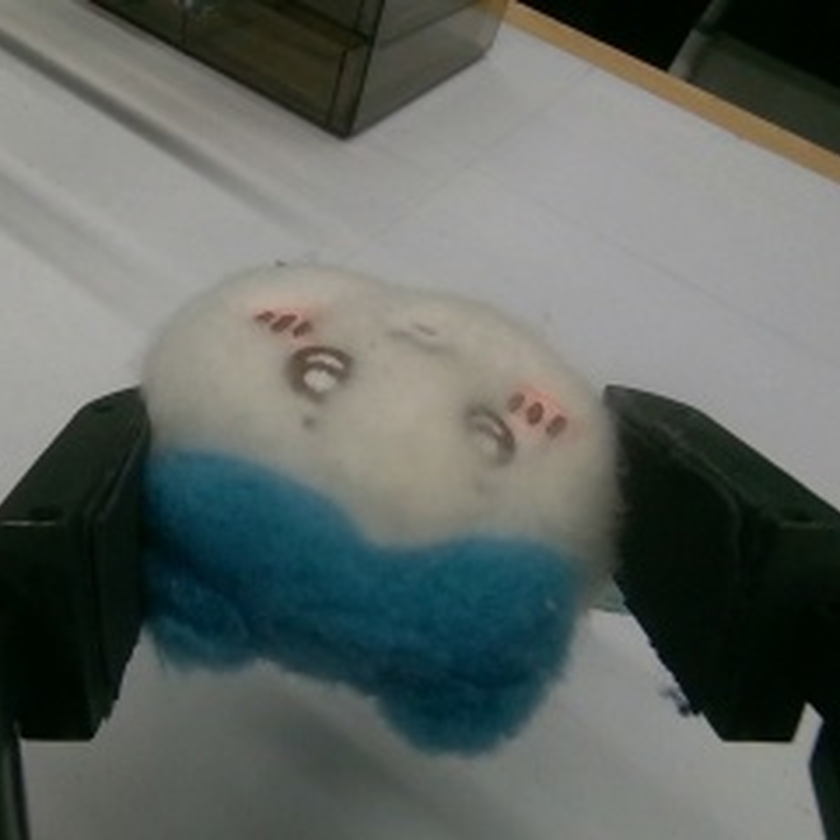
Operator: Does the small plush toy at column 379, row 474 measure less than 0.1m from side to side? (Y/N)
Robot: Y
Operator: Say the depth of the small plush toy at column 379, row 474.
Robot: 0.08m
